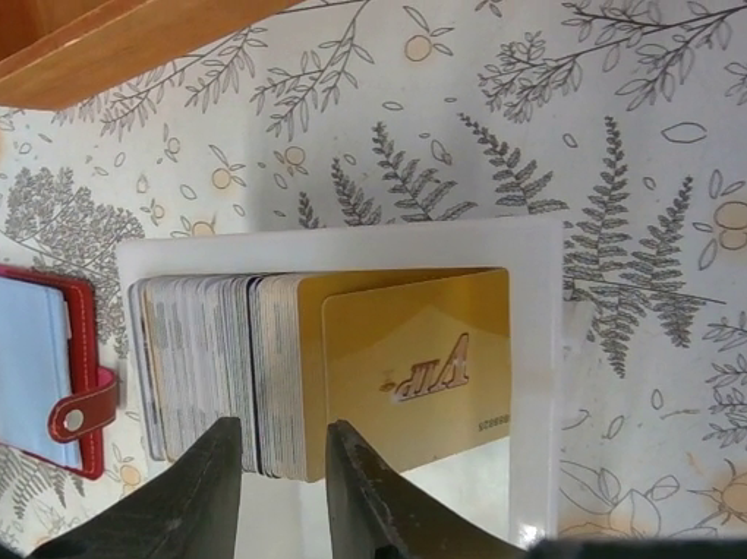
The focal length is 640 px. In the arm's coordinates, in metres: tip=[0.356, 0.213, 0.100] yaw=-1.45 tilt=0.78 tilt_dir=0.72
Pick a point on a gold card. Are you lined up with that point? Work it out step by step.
Gold card: pixel (415, 337)
Going straight down, the gripper lands at: (301, 420)
Gap right in the picture ≈ 0.019 m
Gap up in the picture ≈ 0.018 m
Picture right, in the arm's axes = (cos(yaw), sin(yaw)) = (cos(-1.45), sin(-1.45)) = (0.121, -0.993)
Picture up, in the arm's axes = (-sin(yaw), cos(yaw)) = (0.993, 0.121)
Move = gap right × picture right + gap up × picture up = 0.019 × (0.121, -0.993) + 0.018 × (0.993, 0.121) = (0.020, -0.017) m
Goal = tip + move = (0.356, 0.213) + (0.020, -0.017) = (0.376, 0.196) m
Length of the move = √(0.020² + (-0.017)²) = 0.026 m
Lined up (within 0.02 m)? 0.026 ≥ 0.02, so no
